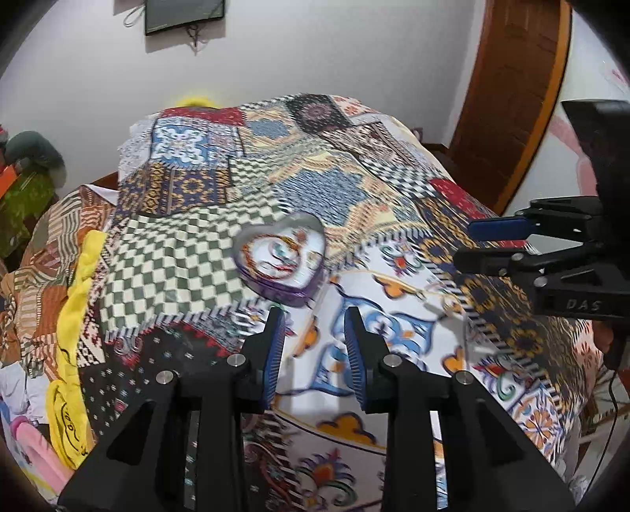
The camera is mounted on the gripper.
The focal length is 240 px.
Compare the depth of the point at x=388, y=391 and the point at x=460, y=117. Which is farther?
the point at x=460, y=117
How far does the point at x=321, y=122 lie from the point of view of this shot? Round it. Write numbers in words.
sixty-two centimetres
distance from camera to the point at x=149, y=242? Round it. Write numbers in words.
twenty-five centimetres
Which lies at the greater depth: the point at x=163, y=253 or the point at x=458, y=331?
the point at x=163, y=253
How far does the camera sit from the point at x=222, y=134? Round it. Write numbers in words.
fifty centimetres
